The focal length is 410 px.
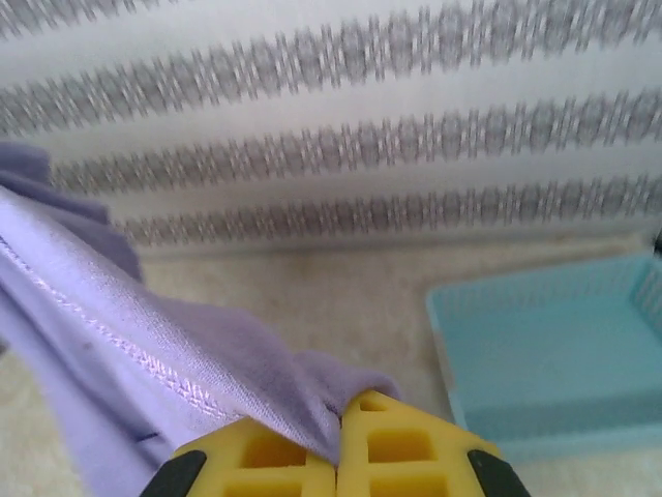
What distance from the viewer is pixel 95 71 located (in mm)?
573

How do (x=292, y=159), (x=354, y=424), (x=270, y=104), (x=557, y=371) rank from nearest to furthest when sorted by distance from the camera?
1. (x=354, y=424)
2. (x=557, y=371)
3. (x=270, y=104)
4. (x=292, y=159)

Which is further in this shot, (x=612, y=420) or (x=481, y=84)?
(x=481, y=84)

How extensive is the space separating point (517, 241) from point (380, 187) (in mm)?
252

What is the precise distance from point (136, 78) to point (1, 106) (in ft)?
0.809

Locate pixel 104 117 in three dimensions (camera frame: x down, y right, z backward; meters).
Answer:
(-0.210, -0.351, -0.625)

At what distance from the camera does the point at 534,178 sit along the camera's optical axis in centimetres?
60.7

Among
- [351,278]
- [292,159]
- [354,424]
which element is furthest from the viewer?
[351,278]

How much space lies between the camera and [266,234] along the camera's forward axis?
0.760 metres

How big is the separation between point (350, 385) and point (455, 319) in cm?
52.7

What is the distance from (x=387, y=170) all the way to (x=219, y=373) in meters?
0.583

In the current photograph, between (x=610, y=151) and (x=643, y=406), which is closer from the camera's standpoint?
(x=643, y=406)

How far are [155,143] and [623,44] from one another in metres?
0.649

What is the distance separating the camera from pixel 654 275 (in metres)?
0.505

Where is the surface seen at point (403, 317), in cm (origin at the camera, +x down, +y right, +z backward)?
(9.8, 11.1, -62.3)

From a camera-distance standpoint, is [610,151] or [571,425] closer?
[571,425]

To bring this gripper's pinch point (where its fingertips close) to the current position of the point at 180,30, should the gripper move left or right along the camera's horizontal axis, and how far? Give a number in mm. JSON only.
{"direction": "left", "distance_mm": 195}

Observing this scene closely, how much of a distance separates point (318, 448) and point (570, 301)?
0.604 metres

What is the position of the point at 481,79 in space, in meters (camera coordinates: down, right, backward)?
(-0.222, 0.192, -0.516)

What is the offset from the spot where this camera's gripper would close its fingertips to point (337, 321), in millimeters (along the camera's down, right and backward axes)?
(72, 10, -549)

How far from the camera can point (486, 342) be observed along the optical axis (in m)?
0.561

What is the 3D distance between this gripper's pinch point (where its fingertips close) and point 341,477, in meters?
0.035

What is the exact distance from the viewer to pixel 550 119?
54.1 centimetres

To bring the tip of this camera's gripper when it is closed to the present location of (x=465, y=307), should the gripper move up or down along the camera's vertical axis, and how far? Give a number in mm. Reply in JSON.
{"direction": "down", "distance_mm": 40}

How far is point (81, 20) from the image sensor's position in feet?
1.725

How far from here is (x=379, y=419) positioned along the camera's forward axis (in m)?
0.073

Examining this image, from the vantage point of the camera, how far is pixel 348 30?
496 millimetres
